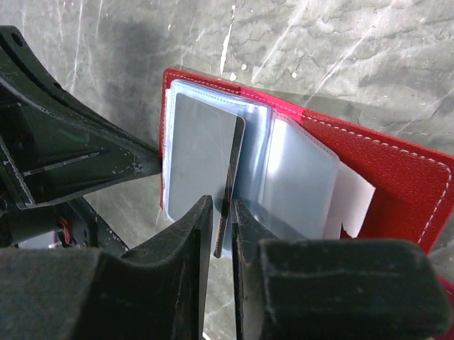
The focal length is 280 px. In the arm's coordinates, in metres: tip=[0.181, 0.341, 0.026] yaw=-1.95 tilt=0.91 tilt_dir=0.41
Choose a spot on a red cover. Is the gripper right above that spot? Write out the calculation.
Red cover: at (410, 175)
Going straight down, the gripper lands at: (226, 199)
Offset right in the picture: about 0.078 m
Offset up in the picture: about 0.028 m
Picture right, in the arm's axes = (cos(yaw), sin(yaw)) = (cos(-1.95), sin(-1.95)) = (-0.370, -0.929)
Picture up, in the arm's axes = (-sin(yaw), cos(yaw)) = (0.929, -0.370)
Move = offset right * picture right + offset up * picture up = 0.078 * (-0.370, -0.929) + 0.028 * (0.929, -0.370) = (-0.003, -0.083) m
Goal = tip + move = (0.181, 0.341) + (-0.003, -0.083) = (0.178, 0.258) m
Distance to move = sqrt((-0.003)^2 + (-0.083)^2) = 0.083 m
Lined up (within 0.02 m)? 0.083 >= 0.02, so no
